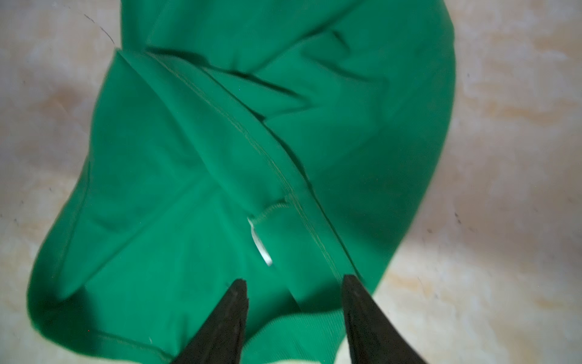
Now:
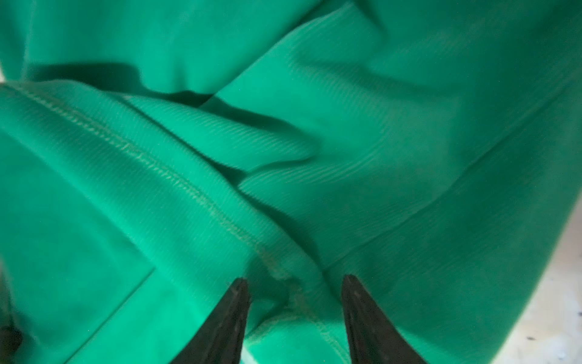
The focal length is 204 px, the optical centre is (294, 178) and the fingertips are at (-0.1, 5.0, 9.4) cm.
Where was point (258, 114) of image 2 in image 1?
[276, 85]
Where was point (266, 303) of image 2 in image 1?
[271, 196]
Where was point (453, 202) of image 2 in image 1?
[376, 142]
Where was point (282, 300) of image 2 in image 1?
[281, 196]
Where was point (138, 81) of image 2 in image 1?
[208, 63]
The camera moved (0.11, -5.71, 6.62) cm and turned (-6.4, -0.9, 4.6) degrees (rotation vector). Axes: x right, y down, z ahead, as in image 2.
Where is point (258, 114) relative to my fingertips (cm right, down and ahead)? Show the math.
Match in image 1: (276, 85)
Lens distortion: small, but non-square pixels can throw off triangulation
Depth by eye ≈ 9.1 cm
Right of the camera ≈ -1.6 cm
Down from the camera ≈ -2.7 cm
From the fingertips = (right, down, depth) − fingertips = (-1.6, -2.7, 9.1) − (-0.1, 5.0, 9.4) = (-1.5, -7.7, -0.3) cm
If I closed now, would that point be between the fingertips? no
